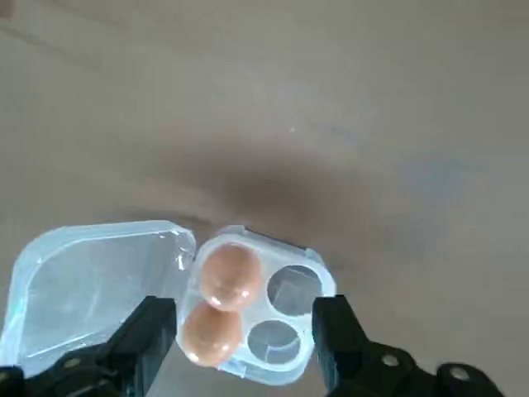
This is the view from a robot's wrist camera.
### i wonder if the egg at (230,273) is wider than 0.77 inches
Answer yes or no.
Yes.

### What depth would a depth sensor at the camera report for the egg at (230,273), in inches? Round it.
8 inches.

